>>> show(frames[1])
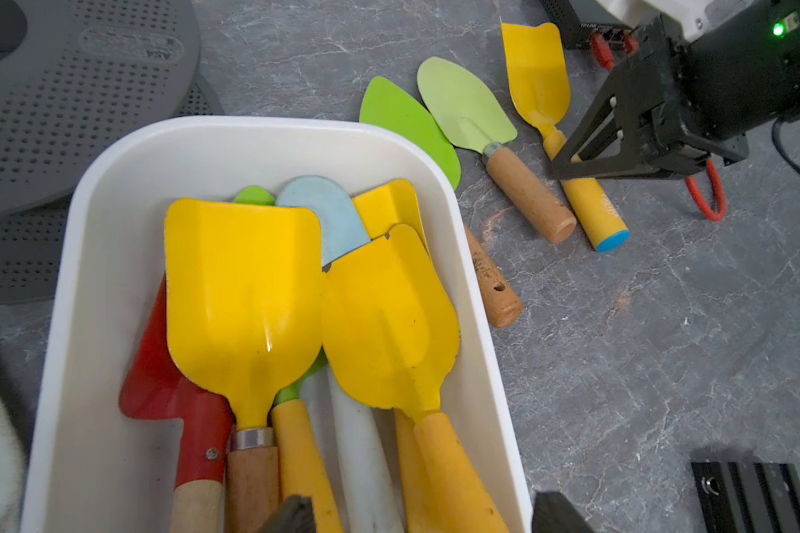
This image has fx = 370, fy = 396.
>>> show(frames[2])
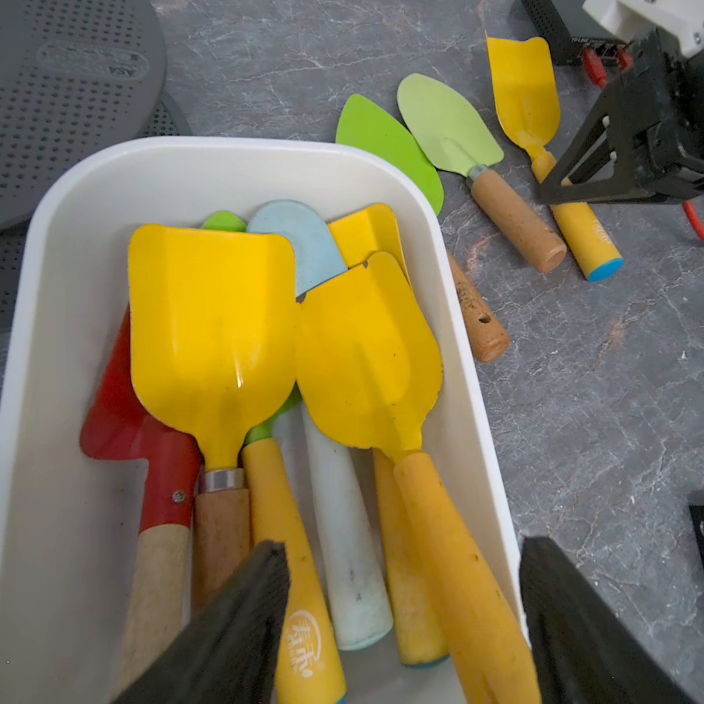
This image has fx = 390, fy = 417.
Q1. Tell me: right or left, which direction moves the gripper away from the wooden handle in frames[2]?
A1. left

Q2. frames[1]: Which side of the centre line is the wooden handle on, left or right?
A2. right

